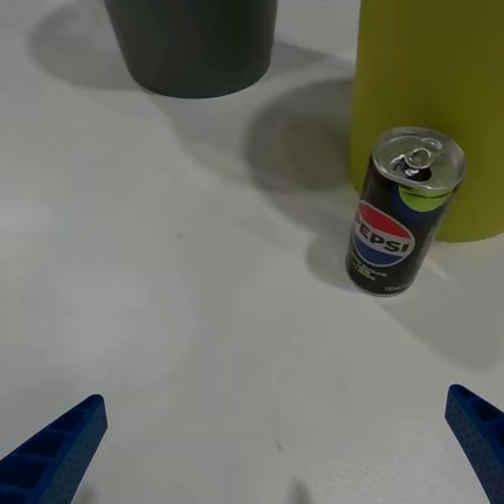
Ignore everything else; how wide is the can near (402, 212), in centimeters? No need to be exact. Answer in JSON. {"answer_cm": 5}
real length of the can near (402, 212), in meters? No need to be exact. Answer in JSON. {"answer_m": 0.11}
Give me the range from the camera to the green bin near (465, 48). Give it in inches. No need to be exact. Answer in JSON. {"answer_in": 9}
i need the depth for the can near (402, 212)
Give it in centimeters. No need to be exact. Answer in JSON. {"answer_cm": 25}
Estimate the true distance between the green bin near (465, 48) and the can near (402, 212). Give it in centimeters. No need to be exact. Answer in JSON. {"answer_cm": 9}
